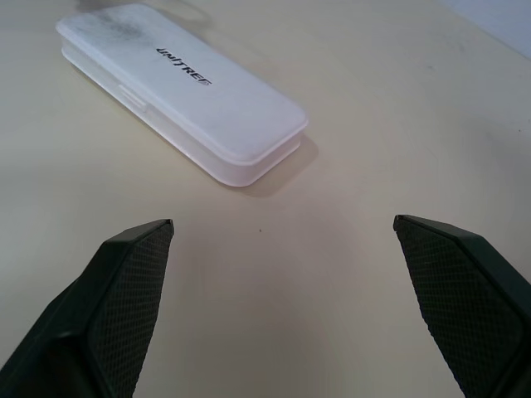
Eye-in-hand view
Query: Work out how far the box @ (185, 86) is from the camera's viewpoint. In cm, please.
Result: 21 centimeters
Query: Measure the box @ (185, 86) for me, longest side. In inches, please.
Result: 7 inches
